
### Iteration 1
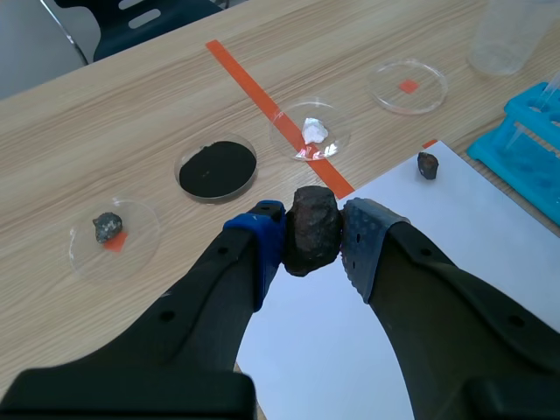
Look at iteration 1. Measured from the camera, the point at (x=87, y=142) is 16.3 in away.
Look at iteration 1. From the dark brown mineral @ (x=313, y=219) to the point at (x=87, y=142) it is 15.2 in.

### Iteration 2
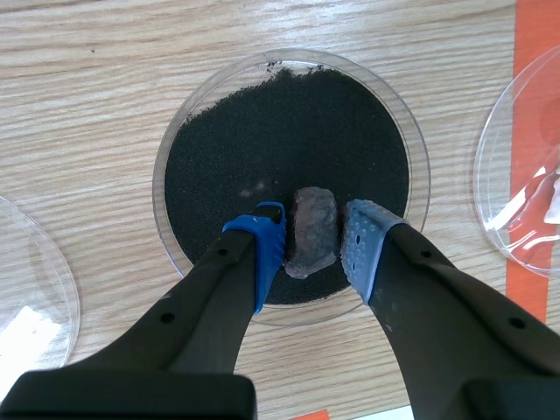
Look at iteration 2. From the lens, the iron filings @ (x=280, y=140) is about 4.6 in away.

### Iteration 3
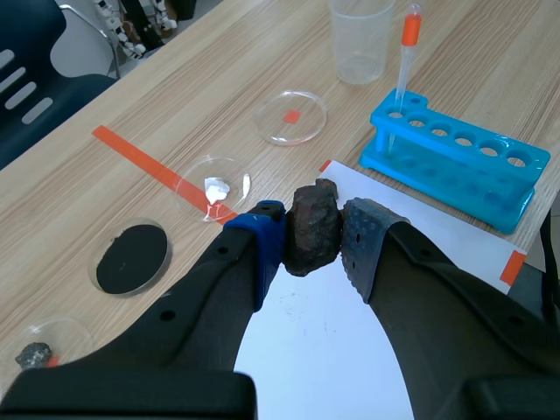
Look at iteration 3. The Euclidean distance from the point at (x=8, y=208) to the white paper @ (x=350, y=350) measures 18.0 in.
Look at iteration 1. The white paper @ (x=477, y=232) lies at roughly 12.6 in from the camera.
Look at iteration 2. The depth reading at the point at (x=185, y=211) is 4.6 in.
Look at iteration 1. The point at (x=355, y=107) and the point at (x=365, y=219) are 12.8 in apart.
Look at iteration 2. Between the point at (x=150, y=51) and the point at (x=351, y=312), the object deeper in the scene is the point at (x=351, y=312).
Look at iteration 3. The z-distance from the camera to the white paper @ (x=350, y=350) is 11.4 in.
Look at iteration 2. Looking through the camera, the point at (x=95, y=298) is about 4.8 in away.
